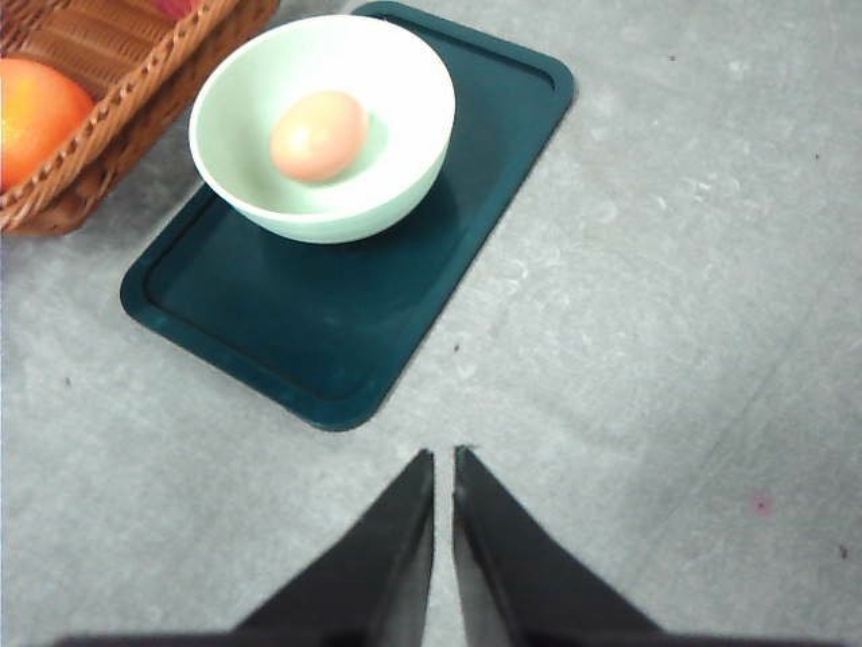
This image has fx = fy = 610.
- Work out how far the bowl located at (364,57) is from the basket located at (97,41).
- roughly 213 mm
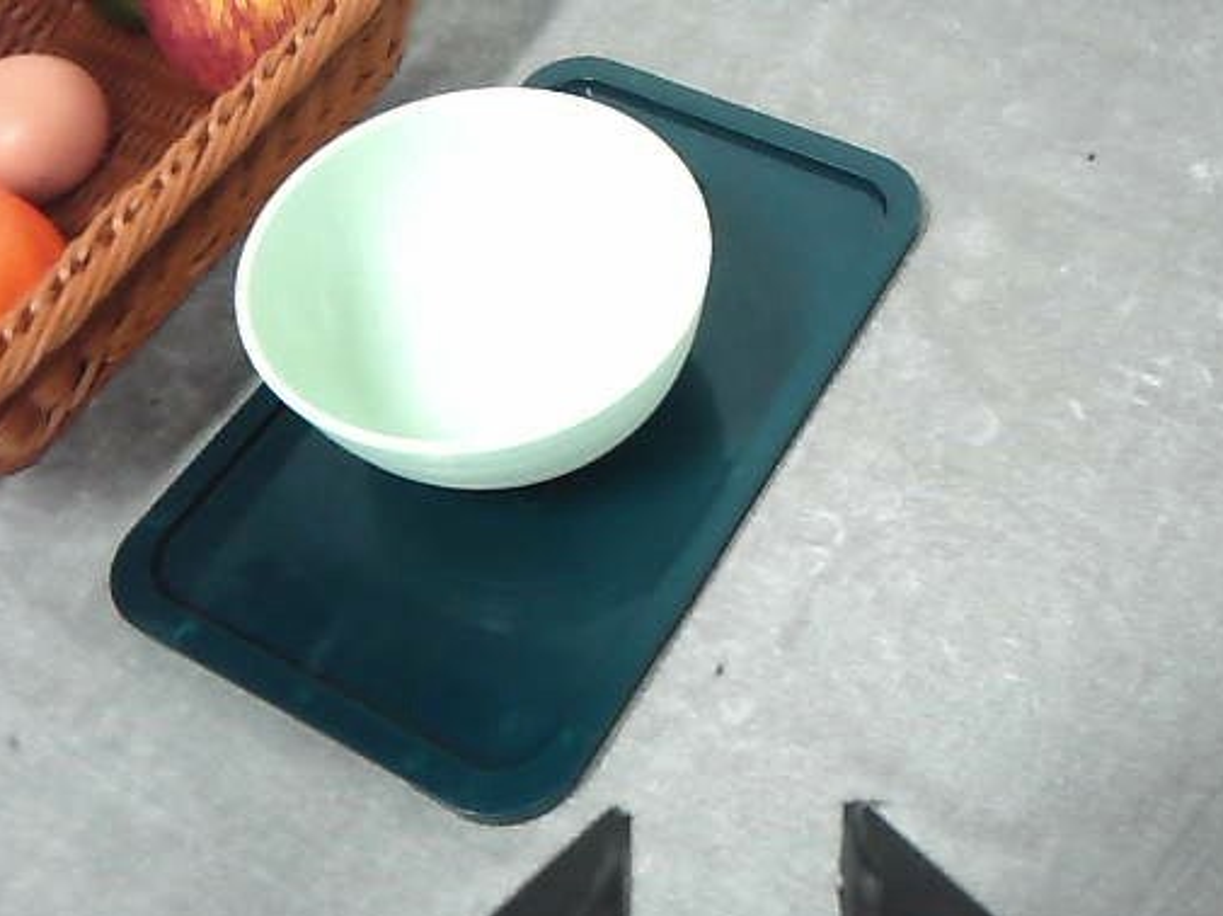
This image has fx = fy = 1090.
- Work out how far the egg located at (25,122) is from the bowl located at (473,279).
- roughly 162 mm
